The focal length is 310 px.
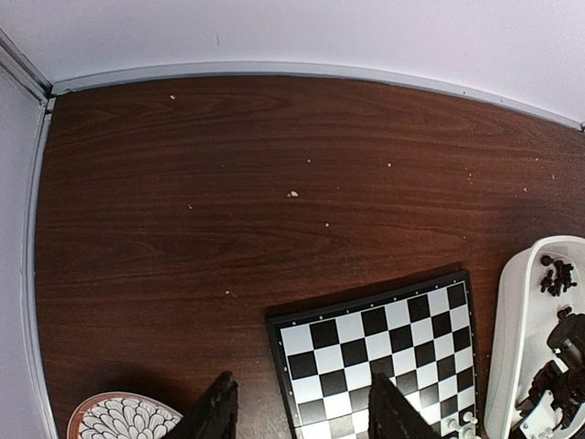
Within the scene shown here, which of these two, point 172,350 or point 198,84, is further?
point 198,84

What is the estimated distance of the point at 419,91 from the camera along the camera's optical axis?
0.43 meters

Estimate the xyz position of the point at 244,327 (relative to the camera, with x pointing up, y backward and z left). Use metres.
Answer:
(-0.115, -0.343, 0.065)

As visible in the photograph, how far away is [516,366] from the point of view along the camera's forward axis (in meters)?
0.31

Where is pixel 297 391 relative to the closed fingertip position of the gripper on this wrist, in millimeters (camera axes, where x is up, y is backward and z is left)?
(-138, -234, 5)

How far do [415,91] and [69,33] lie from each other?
0.51 m

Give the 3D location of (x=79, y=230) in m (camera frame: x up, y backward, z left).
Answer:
(-0.003, -0.326, 0.282)

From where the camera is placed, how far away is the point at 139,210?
34.2cm

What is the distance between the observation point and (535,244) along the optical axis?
1.114 feet

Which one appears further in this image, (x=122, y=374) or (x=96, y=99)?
(x=96, y=99)

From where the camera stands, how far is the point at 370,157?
0.40 m

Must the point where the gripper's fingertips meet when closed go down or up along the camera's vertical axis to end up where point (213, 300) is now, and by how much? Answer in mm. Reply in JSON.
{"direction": "down", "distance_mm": 30}

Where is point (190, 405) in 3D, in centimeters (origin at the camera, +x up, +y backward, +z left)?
(-21.6, -31.8, 13.4)

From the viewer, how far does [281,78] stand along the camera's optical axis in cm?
39.6

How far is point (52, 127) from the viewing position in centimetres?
33.5

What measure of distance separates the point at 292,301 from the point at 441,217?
0.24 meters

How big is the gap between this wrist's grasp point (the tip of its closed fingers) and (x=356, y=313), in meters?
0.27

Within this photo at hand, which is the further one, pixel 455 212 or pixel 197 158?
pixel 455 212

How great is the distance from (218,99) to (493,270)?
1.539ft

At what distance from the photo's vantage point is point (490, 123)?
0.45m

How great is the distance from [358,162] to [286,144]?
0.319 ft

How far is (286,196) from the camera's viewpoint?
0.37 metres

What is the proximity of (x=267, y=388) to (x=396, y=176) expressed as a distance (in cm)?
32.0

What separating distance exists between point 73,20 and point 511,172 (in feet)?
2.27

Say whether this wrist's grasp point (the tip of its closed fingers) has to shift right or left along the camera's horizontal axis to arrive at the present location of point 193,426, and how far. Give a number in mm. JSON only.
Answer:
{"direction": "left", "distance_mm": 27}
